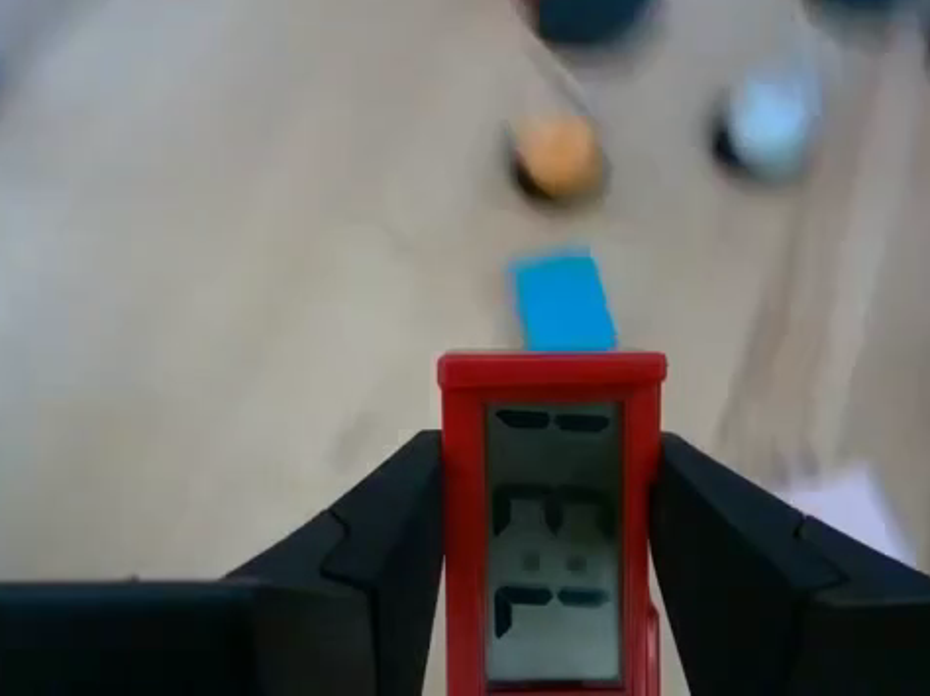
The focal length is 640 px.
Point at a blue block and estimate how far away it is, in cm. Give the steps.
Location: (562, 302)
Edge pixels: (519, 313), (605, 296)
Size in the image = √((605 − 519)² + (313 − 296)²) = 88 px
Physical size ≈ 3.7 cm
Distance = focal length × physical size / size in the image = 640 × 3.7 / 88 = 26.9 cm
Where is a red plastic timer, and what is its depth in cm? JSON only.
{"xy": [548, 414], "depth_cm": 9.7}
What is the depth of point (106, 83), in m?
0.320
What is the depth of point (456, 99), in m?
0.320
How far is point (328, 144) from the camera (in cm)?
31.0
